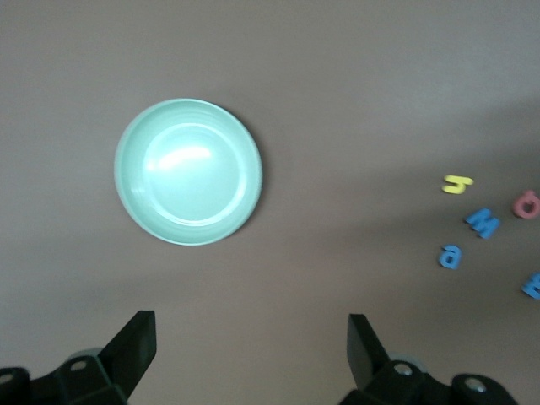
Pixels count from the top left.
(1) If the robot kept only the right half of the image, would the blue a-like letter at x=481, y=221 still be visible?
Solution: yes
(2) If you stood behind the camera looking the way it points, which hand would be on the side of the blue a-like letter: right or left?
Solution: right
